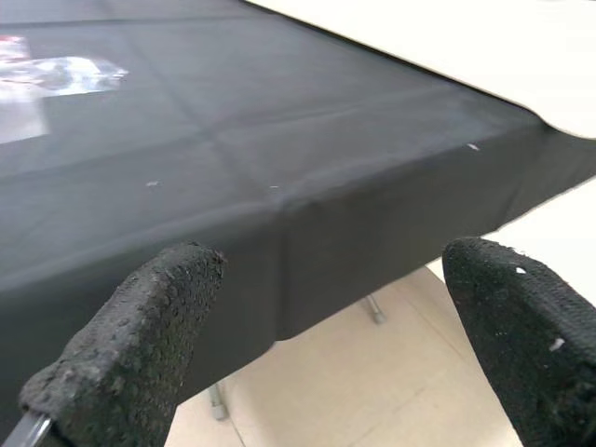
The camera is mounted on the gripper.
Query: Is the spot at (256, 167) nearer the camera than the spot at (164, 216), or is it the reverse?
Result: The spot at (164, 216) is in front.
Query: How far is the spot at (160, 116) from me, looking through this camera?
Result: About 217 mm.
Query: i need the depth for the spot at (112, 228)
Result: It's 151 mm away.
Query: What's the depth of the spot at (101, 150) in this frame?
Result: Approximately 187 mm.
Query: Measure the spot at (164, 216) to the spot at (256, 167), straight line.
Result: Roughly 56 mm in a straight line.
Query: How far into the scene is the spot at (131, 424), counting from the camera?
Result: It's 61 mm away.
